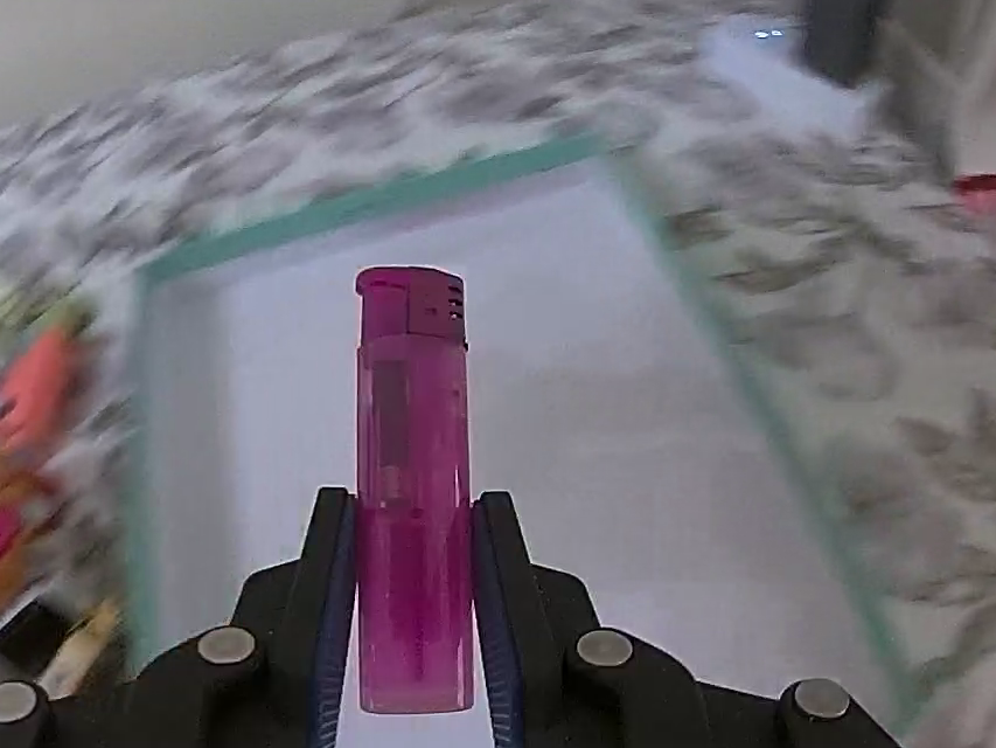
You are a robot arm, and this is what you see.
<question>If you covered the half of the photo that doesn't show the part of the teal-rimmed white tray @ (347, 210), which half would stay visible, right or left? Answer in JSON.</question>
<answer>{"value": "left"}</answer>
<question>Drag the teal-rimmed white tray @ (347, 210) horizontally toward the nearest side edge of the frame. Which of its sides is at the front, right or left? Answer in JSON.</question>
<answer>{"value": "left"}</answer>
